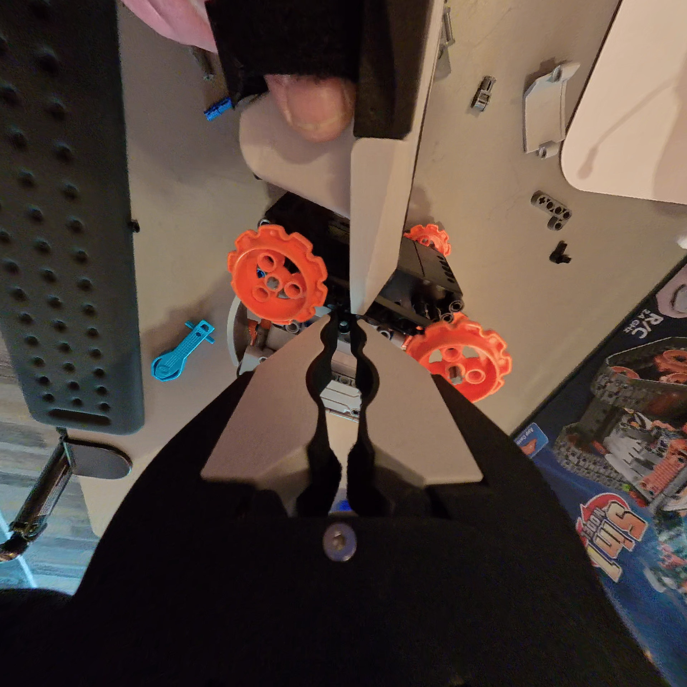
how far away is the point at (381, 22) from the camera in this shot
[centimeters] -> Depth: 6.2 centimeters.
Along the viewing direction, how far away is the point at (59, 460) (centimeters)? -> About 36.6 centimeters.
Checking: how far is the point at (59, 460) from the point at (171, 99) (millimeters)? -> Straight line: 435 millimeters.
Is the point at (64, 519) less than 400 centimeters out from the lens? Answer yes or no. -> Yes
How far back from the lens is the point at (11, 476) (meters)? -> 1.876 meters, roughly.
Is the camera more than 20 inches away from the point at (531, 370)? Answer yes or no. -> No
